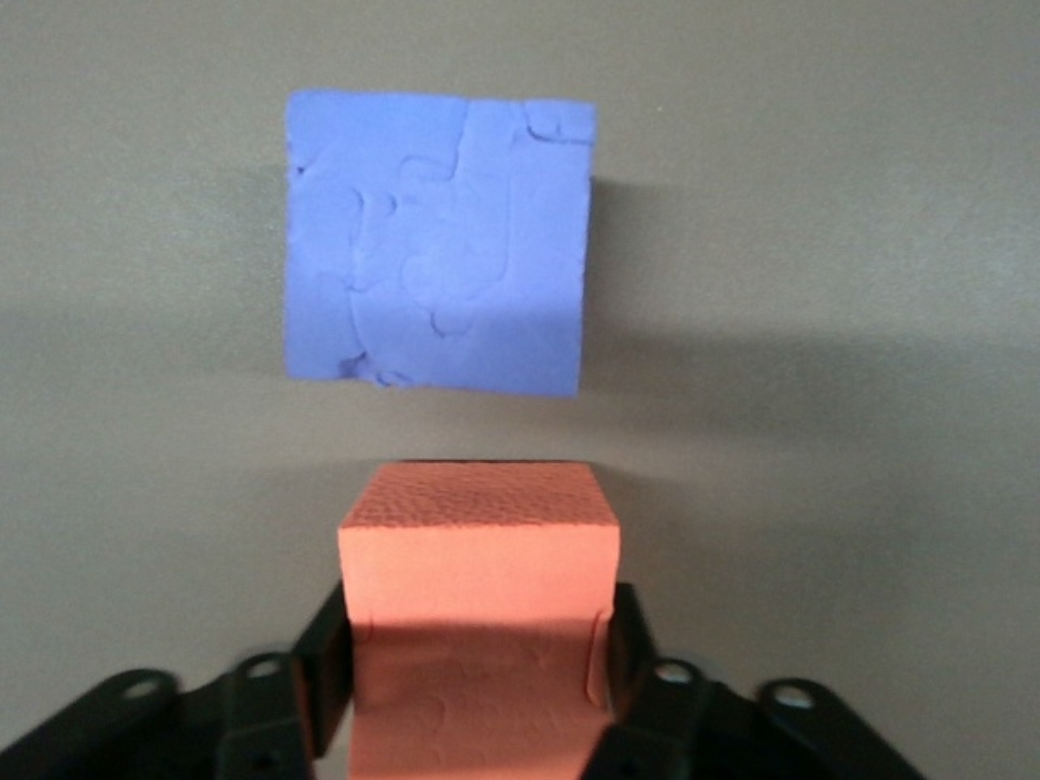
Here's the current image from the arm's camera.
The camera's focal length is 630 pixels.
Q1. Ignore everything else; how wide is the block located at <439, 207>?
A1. It's about 60 mm across.

